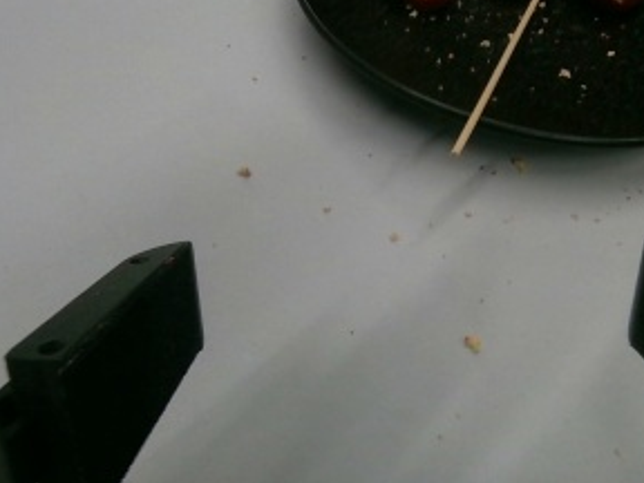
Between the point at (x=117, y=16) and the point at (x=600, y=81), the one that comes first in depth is the point at (x=600, y=81).
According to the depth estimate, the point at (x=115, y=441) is 7 centimeters from the camera.
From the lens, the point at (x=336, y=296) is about 15 centimeters away.
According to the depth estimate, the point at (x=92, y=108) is 19 centimeters from the camera.
